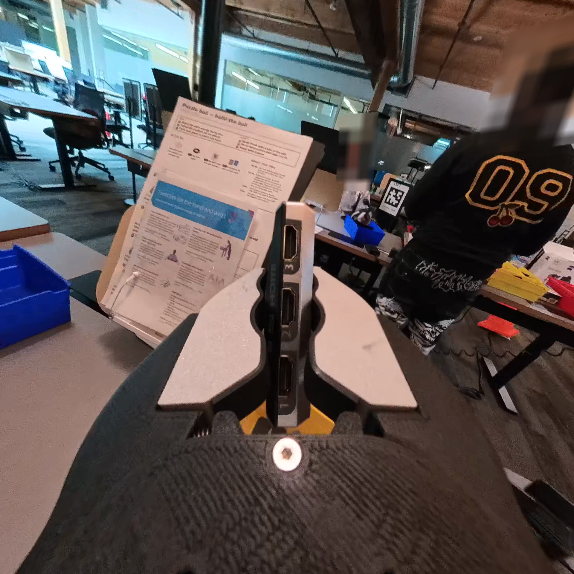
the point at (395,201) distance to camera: 225.3 centimetres.
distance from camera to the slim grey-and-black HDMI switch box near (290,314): 9.2 centimetres.
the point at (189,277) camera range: 45.0 centimetres.
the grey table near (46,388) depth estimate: 42.5 centimetres.
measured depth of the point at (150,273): 46.5 centimetres.
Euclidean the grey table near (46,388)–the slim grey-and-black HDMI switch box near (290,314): 56.5 centimetres.
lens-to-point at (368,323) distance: 9.0 centimetres.
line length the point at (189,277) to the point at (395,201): 230.3 centimetres.
